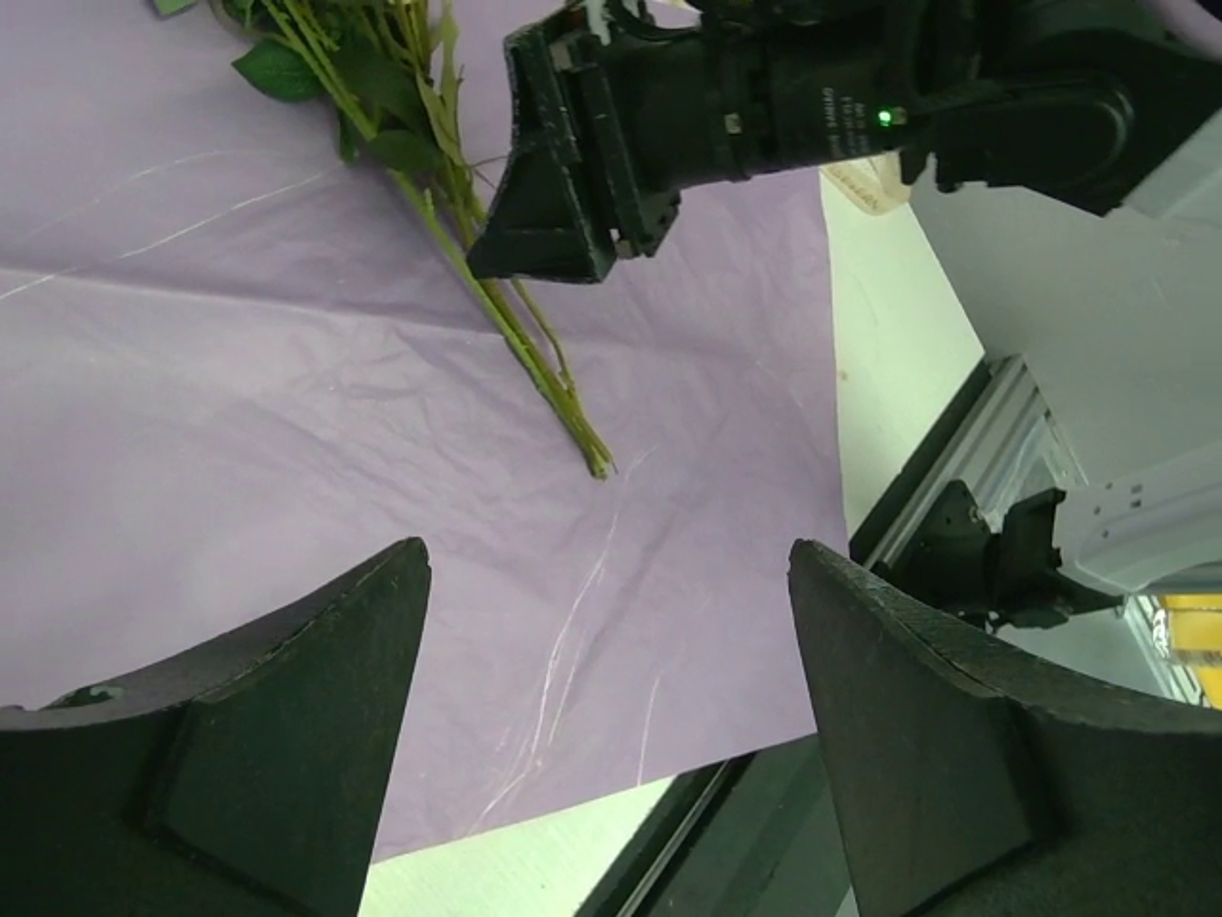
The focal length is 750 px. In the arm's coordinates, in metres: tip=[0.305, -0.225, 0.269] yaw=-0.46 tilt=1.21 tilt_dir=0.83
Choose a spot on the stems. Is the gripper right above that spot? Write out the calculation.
Stems: pixel (516, 325)
Going straight down, the gripper lands at: (294, 607)
Offset right in the image ≈ 0.104 m
Offset up in the image ≈ 0.163 m
Image right, in the arm's axes = (cos(yaw), sin(yaw)) = (cos(-0.46), sin(-0.46)) = (0.896, -0.444)
Image up, in the arm's axes = (-sin(yaw), cos(yaw)) = (0.444, 0.896)
Move = offset right × image right + offset up × image up = 0.104 × (0.896, -0.444) + 0.163 × (0.444, 0.896) = (0.166, 0.100) m
Goal = tip + move = (0.305, -0.225) + (0.166, 0.100) = (0.471, -0.125) m
Length of the move = √(0.166² + 0.100²) = 0.194 m
Lined up (within 0.02 m)? 0.194 ≥ 0.02, so no
